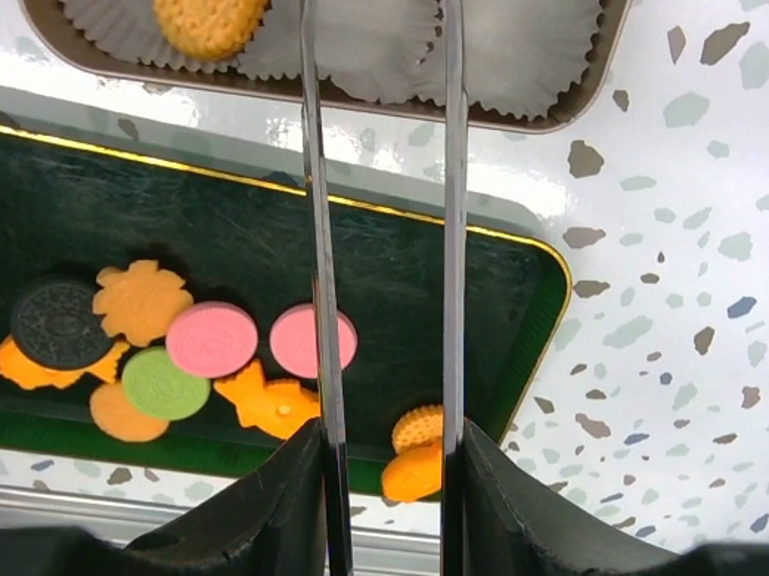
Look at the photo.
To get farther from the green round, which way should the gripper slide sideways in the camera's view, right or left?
Right.

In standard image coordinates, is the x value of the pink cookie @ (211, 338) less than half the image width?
Yes.

